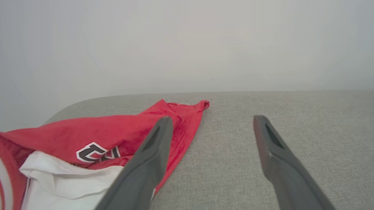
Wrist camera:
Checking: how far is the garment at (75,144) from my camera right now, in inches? 9.1
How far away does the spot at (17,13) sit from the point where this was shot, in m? 0.495
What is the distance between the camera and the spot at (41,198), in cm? 21.1
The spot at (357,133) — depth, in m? 0.273
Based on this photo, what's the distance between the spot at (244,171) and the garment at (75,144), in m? 0.191
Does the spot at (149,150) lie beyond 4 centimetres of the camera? yes
